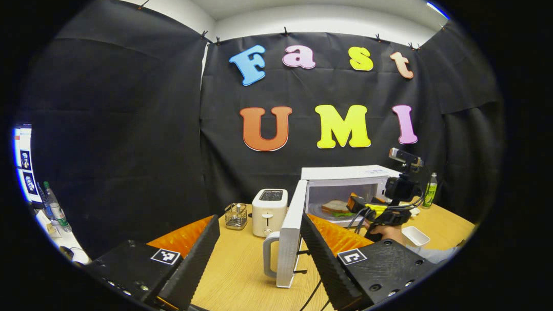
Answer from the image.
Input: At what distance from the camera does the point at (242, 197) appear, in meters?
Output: About 0.959 meters
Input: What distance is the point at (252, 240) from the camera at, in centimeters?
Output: About 48.7 centimeters
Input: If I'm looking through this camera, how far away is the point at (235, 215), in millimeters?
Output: About 574 millimeters
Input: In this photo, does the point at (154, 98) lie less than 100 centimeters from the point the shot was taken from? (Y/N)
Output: Y
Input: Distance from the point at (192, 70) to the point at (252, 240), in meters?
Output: About 1.078 meters
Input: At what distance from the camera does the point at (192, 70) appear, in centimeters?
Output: About 79.4 centimeters
